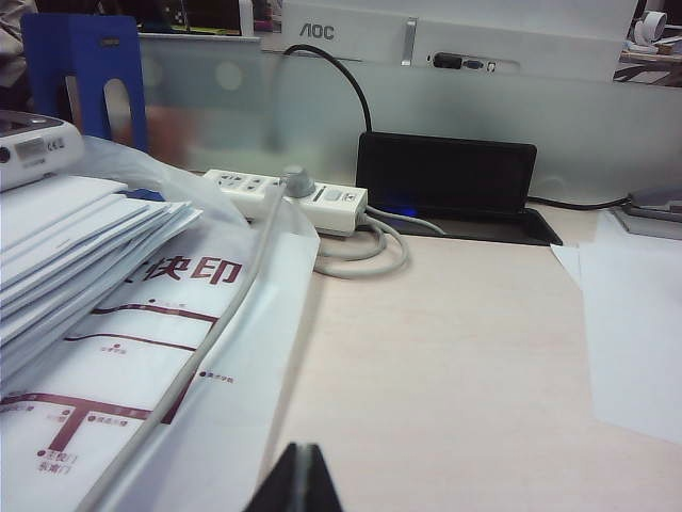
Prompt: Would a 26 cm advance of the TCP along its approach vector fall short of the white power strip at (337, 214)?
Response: yes

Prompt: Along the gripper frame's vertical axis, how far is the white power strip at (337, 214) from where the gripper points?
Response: 12.7 cm down

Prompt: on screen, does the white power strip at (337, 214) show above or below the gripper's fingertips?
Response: above

